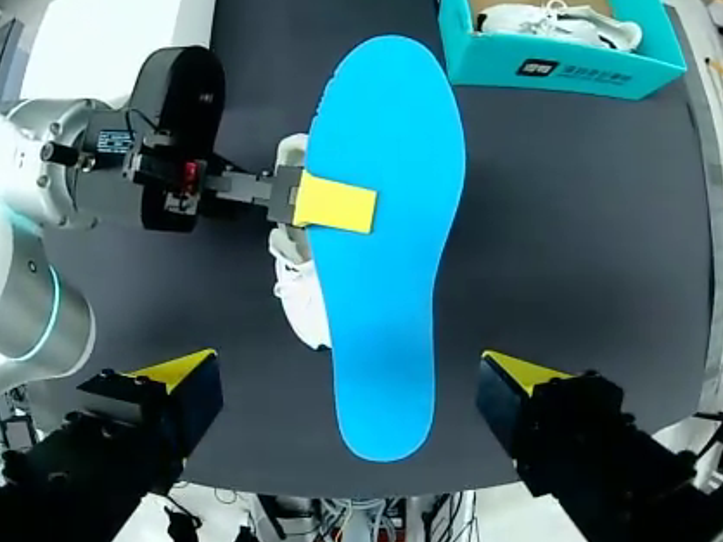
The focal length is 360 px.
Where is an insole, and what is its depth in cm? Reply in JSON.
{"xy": [386, 250], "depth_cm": 18.8}
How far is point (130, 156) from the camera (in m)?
0.13
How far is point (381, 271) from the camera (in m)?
0.19
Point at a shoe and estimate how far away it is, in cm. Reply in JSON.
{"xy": [294, 293], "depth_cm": 45.0}
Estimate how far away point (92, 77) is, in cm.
42.7
